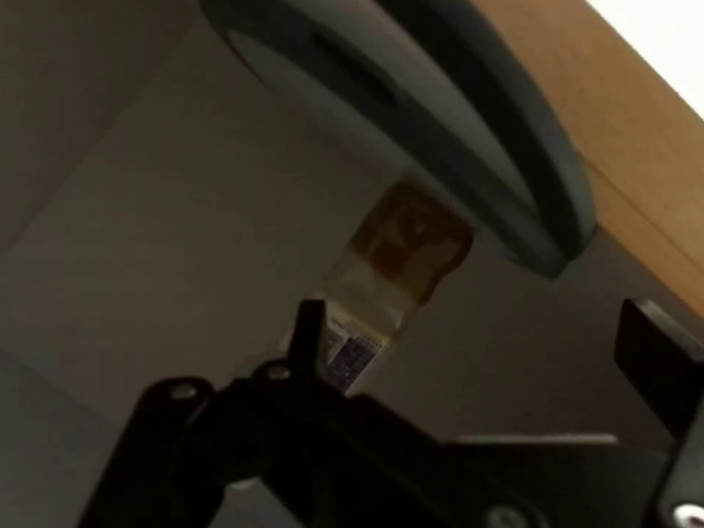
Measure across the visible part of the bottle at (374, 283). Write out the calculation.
Actual size ≈ 5.6 cm
Edge pixels: (342, 256), (411, 313)
Size in the image = sqrt((411 - 342)^2 + (313 - 256)^2) = 89 px
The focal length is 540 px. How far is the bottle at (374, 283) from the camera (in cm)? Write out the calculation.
Distance from the camera = focal length * actual size / size in the image = 540 * 5.6 / 89 = 34.0 cm
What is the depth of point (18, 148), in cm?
37.6
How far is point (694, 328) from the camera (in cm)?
26.8
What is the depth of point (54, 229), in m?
0.472
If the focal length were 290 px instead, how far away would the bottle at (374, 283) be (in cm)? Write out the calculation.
Distance from the camera = focal length * actual size / size in the image = 290 * 5.6 / 89 = 18.2 cm
